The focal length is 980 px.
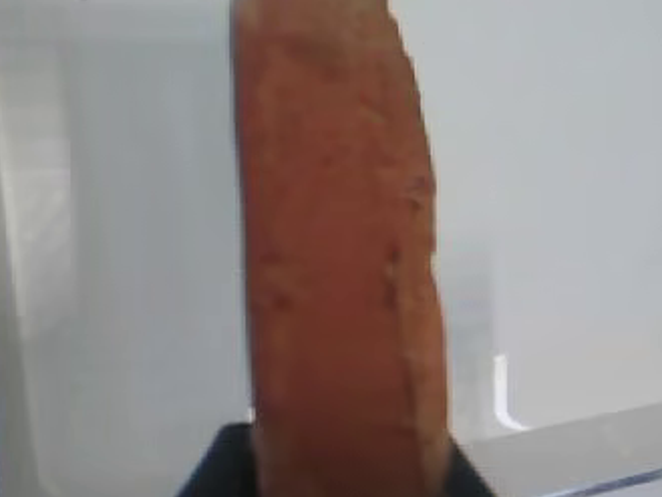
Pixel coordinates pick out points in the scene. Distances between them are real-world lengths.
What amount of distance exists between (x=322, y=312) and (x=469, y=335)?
0.178m

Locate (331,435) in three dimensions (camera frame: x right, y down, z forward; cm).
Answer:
(0.0, 1.6, 8.6)

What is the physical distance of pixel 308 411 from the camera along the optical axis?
0.086m

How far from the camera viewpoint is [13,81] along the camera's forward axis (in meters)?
0.213

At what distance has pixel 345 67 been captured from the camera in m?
0.090

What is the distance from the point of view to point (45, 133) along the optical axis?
217mm

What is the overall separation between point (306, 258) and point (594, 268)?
0.198m

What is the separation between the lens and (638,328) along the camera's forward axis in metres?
0.277

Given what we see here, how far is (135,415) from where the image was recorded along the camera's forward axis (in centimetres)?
23.2

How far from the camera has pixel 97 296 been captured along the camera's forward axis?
0.225m

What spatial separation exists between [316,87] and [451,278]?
0.171m

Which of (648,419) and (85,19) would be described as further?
(648,419)

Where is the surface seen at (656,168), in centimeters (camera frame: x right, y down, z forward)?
(9.0, -2.2, 27.2)

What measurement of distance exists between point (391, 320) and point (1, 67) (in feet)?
0.503

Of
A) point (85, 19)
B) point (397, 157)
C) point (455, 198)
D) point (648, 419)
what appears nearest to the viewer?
point (397, 157)

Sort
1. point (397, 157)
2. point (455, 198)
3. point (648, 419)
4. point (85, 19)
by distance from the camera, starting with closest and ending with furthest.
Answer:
1. point (397, 157)
2. point (85, 19)
3. point (455, 198)
4. point (648, 419)

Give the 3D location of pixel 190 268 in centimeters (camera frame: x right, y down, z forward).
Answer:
(-3.3, 0.5, 23.2)

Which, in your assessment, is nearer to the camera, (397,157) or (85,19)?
(397,157)

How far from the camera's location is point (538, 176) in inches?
10.24

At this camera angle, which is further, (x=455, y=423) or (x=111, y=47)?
(x=455, y=423)

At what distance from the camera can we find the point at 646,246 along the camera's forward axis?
275 mm

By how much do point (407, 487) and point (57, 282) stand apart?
0.150 metres

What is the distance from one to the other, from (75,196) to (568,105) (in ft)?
0.424
